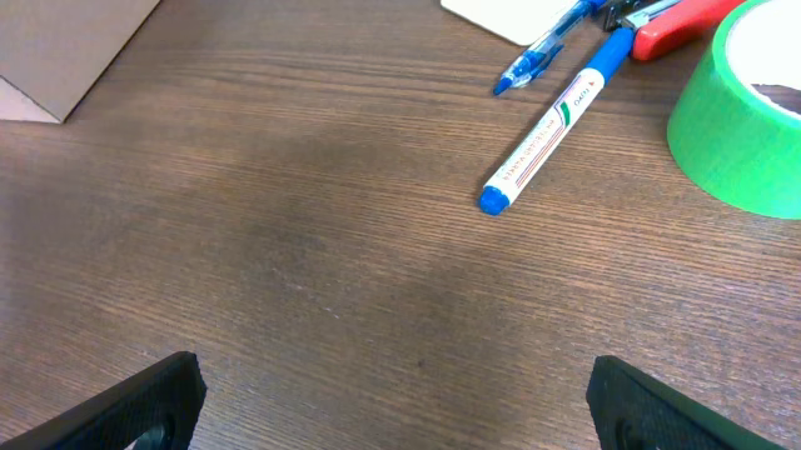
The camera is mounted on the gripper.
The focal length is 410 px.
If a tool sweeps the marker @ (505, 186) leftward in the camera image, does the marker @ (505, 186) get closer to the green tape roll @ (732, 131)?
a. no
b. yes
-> a.
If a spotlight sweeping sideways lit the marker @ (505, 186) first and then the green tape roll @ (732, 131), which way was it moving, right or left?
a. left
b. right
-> b.
